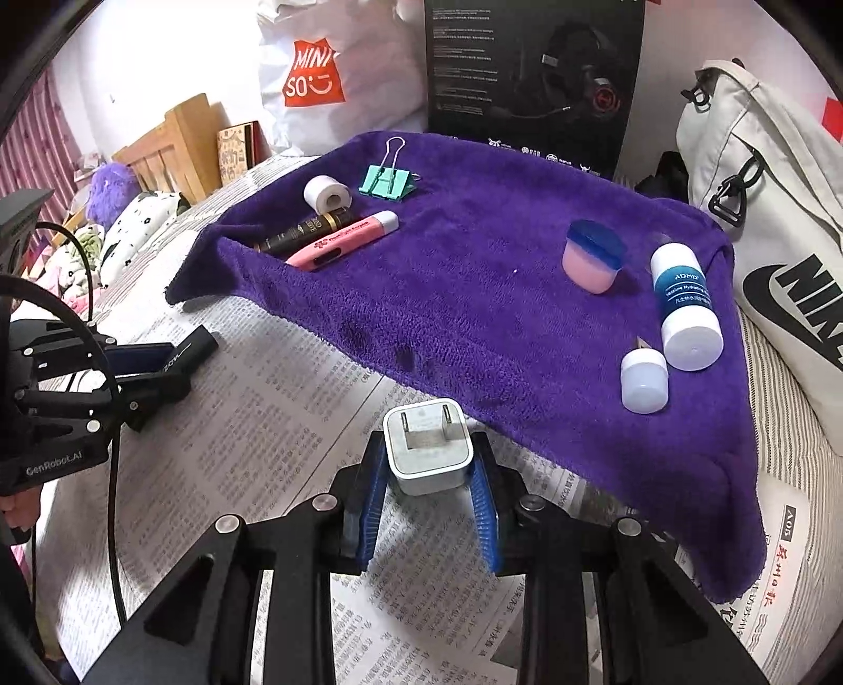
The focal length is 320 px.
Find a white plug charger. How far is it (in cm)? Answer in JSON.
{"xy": [427, 448], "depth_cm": 10.1}
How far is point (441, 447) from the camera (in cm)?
10.1
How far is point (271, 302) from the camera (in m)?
0.164
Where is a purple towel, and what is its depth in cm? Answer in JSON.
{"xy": [474, 316], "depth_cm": 16.2}
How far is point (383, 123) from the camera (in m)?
0.291
